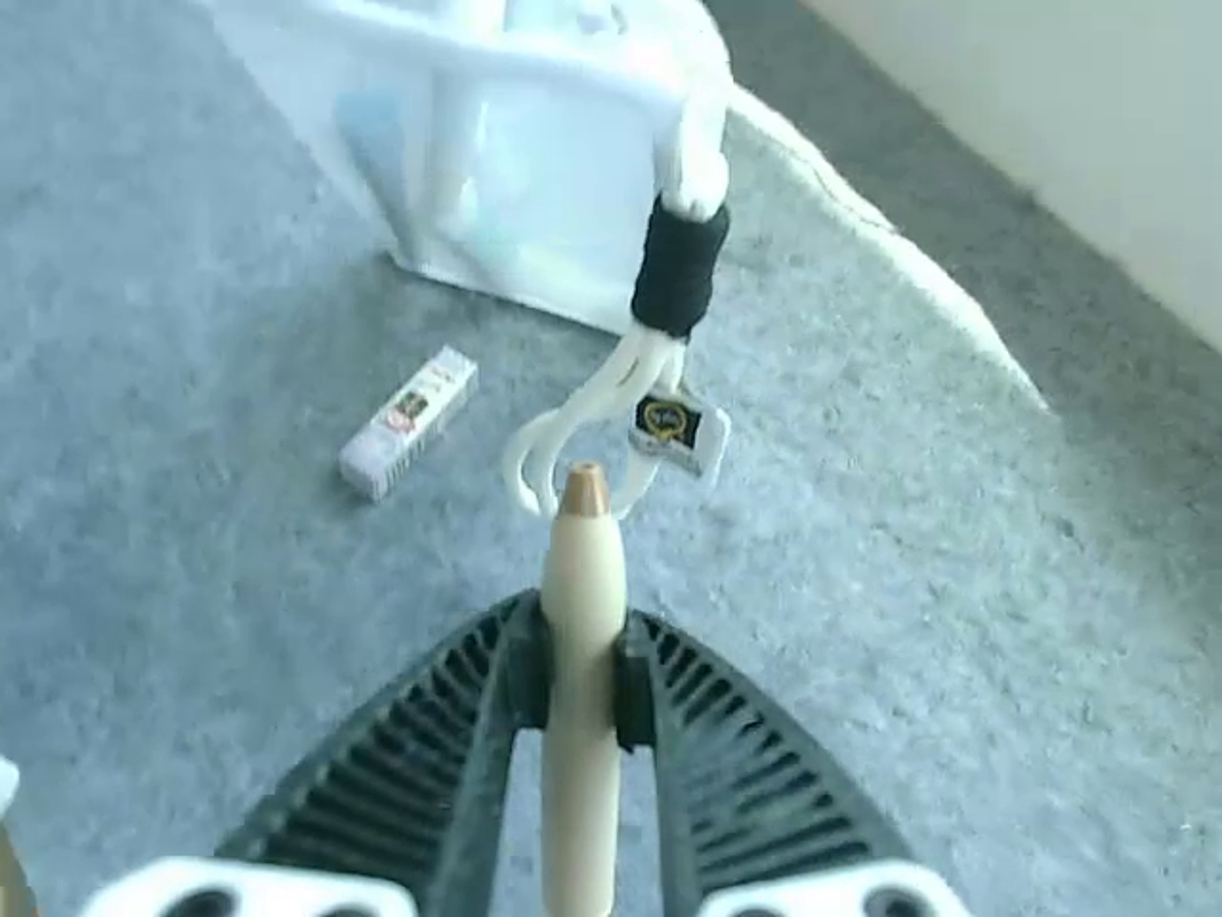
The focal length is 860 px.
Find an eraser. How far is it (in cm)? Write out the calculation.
Position in the image: (405, 419)
Edges: (352, 484), (462, 355)
Span in pixels = √((462 - 352)² + (484 - 355)²) = 170 px
Physical span ≈ 5.9 cm
Distance = focal length · physical span / span in pixels = 860 · 5.9 / 170 = 29.8 cm
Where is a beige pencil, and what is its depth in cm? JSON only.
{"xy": [577, 648], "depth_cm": 12.1}
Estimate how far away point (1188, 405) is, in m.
0.379
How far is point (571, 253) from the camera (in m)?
0.353
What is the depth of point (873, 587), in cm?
30.0
